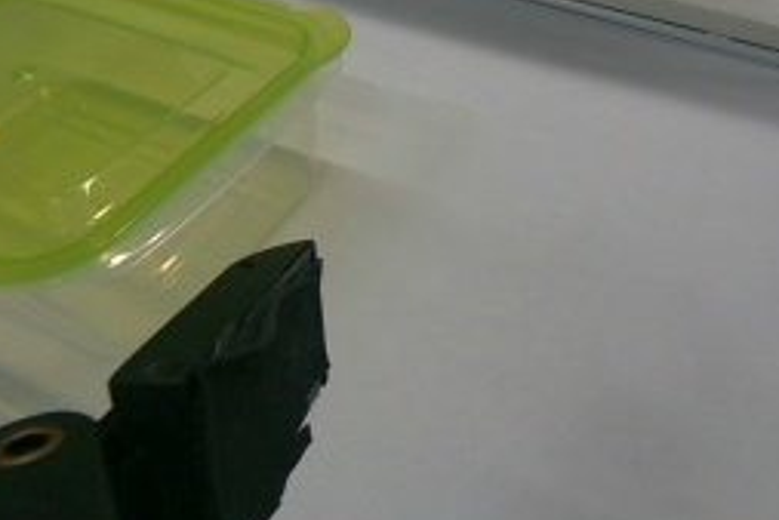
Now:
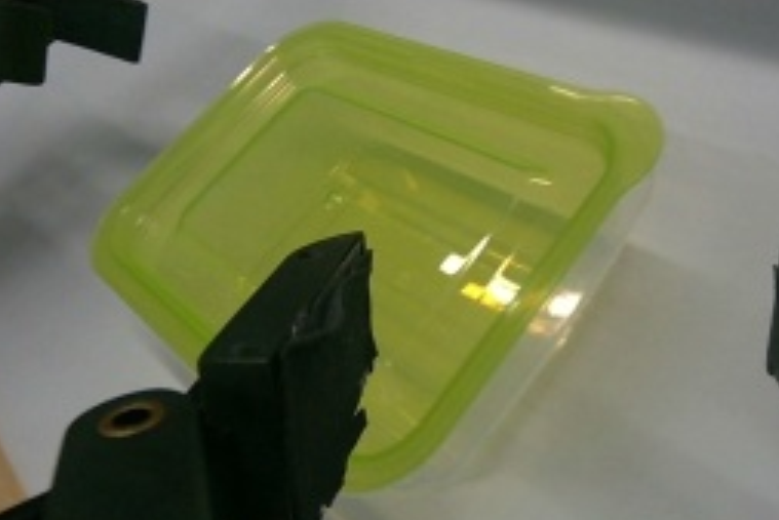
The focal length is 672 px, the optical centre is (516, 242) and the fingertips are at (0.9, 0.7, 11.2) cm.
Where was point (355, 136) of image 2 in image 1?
[48, 46]
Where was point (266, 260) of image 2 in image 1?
out of view
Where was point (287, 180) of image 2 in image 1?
out of view
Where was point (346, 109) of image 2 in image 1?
[46, 13]
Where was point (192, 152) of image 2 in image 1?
out of view
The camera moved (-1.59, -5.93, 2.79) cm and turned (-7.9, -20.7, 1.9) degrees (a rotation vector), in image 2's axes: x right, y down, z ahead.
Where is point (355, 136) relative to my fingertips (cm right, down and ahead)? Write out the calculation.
Same point in image 1: (48, 46)
Lens distortion: small
Without the rotation = (48, 46) rotated by (7.9, 20.7, -1.9) degrees = (328, -9)
Shift in y = -9 - 136 = -145 px
Pixels from centre = -9 - 242 = -251 px
Depth = (focal length * move down - pixels from centre * move ahead) / shift = (672 * (-5.93) - (-251) * 2.79) / (-145) = (-3984.96 - (-700.29)) / (-145) = -3284.67 / (-145) = 22.7 cm
Right of the camera = (x - centre x) * depth / focal length = (355 - 516) * 22.7 / 672 = -5.4 cm
Down from the camera = (y - centre y) * depth / focal length = (136 - 242) * 22.7 / 672 = -3.6 cm
Offset = (right, down, depth) - fingertips = (-5.4, -3.6, 22.7) - (0.9, 0.7, 11.2) = (-6.3, -4.3, 11.5) cm
Between the fingers? no
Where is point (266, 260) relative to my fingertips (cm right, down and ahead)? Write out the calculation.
Same point in image 1: out of view, so can't triangulate
Depth by eye ≈ 20.6 cm
Right of the camera = (x - centre x) * depth / focal length = (266 - 516) * 20.6 / 672 = -7.7 cm
Down from the camera = (y - centre y) * depth / focal length = (260 - 242) * 20.6 / 672 = 0.6 cm
Offset = (right, down, depth) - fingertips = (-7.7, 0.6, 20.6) - (0.9, 0.7, 11.2) = (-8.6, -0.1, 9.4) cm
Between the fingers? no
